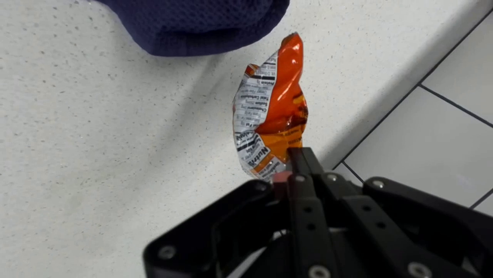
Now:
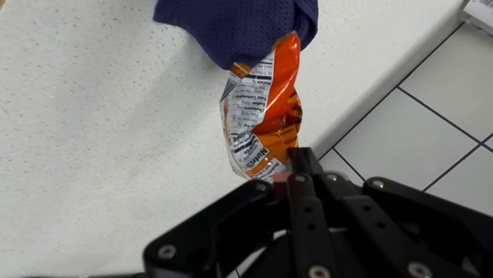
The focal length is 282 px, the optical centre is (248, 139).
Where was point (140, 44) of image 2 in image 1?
[37, 23]
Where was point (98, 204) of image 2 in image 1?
[34, 242]
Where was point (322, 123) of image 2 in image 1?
[325, 132]
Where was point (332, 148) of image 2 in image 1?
[342, 162]
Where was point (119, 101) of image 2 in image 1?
[27, 107]
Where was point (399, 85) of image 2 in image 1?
[421, 83]
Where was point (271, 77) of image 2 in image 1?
moved
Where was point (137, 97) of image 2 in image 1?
[54, 102]
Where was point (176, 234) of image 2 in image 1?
on the gripper
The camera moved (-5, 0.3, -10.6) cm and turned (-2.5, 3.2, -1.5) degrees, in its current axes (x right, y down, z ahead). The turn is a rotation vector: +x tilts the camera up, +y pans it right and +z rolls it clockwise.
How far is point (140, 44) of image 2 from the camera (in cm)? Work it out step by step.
Same point in image 1: (37, 23)
Lens distortion: small
Corrected for the turn = (37, 23) rotated by (2.5, -3.2, 1.5) degrees = (10, -3)
Disparity in x = 10 - 140 = -130 px
Pixels from centre = 10 - 248 = -238 px
Depth = (focal length * move right - pixels from centre * move ahead) / disparity = (282 * (-5) - (-238) * (-10.6)) / (-130) = (-1410 - 2522.8) / (-130) = -3932.8 / (-130) = 30.3 cm
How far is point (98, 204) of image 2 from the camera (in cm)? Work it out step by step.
Same point in image 1: (34, 242)
Lens distortion: small
Corrected for the turn = (34, 242) rotated by (2.5, -3.2, 1.5) degrees = (9, 227)
Disparity in x = 9 - 98 = -89 px
Pixels from centre = 9 - 248 = -239 px
Depth = (focal length * move right - pixels from centre * move ahead) / disparity = (282 * (-5) - (-239) * (-10.6)) / (-89) = (-1410 - 2533.4) / (-89) = -3943.4 / (-89) = 44.3 cm
